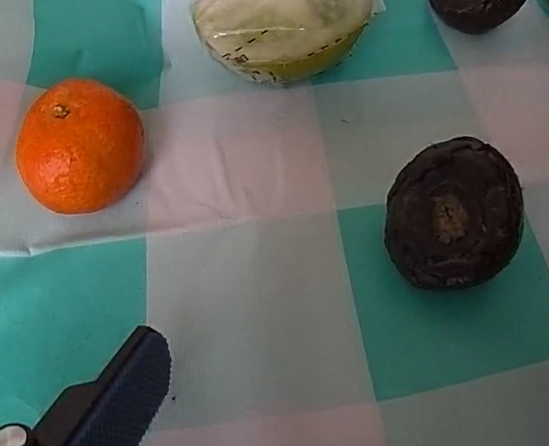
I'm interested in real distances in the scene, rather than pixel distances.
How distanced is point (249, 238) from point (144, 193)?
0.04 meters

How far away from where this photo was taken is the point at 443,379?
11.5 centimetres

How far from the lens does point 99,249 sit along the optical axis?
0.482 ft

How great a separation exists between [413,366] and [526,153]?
0.272ft

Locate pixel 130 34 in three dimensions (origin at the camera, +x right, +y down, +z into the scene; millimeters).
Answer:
(-58, -70, 179)

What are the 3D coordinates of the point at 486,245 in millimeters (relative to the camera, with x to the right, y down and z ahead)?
(50, 6, 113)

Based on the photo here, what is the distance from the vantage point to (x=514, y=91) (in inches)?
6.57

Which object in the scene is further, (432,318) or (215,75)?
(215,75)

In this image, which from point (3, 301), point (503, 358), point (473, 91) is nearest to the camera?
point (503, 358)

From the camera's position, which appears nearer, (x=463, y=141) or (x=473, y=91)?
(x=463, y=141)

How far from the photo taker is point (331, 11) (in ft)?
0.50

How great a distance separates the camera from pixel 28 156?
0.14m

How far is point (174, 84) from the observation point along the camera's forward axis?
0.18 meters

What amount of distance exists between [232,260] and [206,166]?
36 millimetres

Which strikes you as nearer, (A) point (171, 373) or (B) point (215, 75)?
(A) point (171, 373)

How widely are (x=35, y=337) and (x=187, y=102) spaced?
0.10m

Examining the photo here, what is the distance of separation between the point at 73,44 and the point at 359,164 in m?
0.10

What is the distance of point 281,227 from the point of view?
0.14 meters

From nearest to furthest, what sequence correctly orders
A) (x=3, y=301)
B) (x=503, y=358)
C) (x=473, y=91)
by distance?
(x=503, y=358) < (x=3, y=301) < (x=473, y=91)

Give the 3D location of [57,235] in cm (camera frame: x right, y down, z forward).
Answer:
(-7.0, 0.5, 15.1)

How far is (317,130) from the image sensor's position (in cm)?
16.4

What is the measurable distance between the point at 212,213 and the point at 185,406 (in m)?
0.06

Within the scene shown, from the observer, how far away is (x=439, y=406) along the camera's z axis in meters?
0.11
